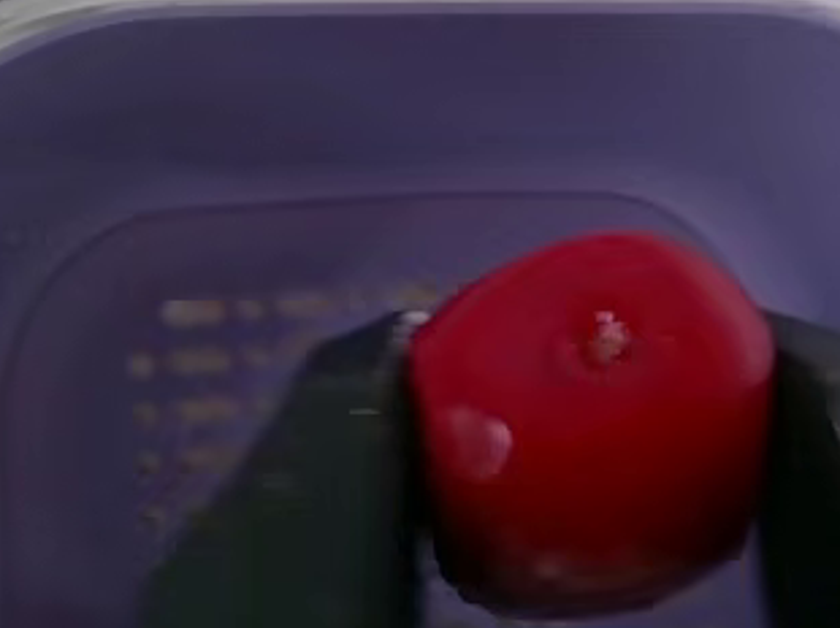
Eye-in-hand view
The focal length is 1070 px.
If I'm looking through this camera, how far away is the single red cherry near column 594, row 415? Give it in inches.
3.0 inches
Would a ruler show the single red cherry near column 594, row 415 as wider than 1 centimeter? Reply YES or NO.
YES
